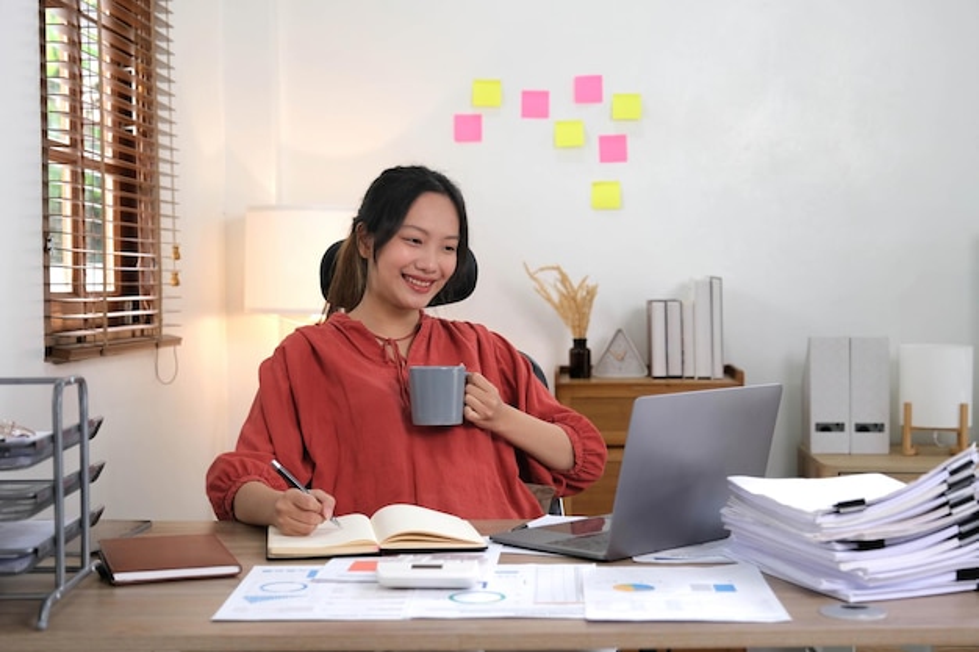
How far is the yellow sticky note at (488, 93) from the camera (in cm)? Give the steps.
Endpoints: (471, 93), (502, 93)
Actual size ≈ 9.9 cm
Size in pixels = 502 − 471 = 31 px
Focal length ≈ 1200 px
Depth = focal length × actual size ÷ size in pixels = 1200 × 9.9 ÷ 31 = 383.2 cm
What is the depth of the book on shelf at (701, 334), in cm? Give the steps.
Endpoints: (701, 279), (703, 378)
Actual size ≈ 30.1 cm
Size in pixels = √((703 − 701)² + (378 − 279)²) = 99 px
Depth = focal length × actual size ÷ size in pixels = 1200 × 30.1 ÷ 99 = 364.8 cm
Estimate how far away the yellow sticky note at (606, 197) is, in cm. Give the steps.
Endpoints: (590, 195), (622, 195)
Actual size ≈ 10.2 cm
Size in pixels = 622 − 590 = 32 px
Depth = focal length × actual size ÷ size in pixels = 1200 × 10.2 ÷ 32 = 382.5 cm
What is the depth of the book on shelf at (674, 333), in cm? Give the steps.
Endpoints: (674, 299), (675, 378)
Actual size ≈ 24.3 cm
Size in pixels = √((675 − 674)² + (378 − 299)²) = 79 px
Depth = focal length × actual size ÷ size in pixels = 1200 × 24.3 ÷ 79 = 369.1 cm
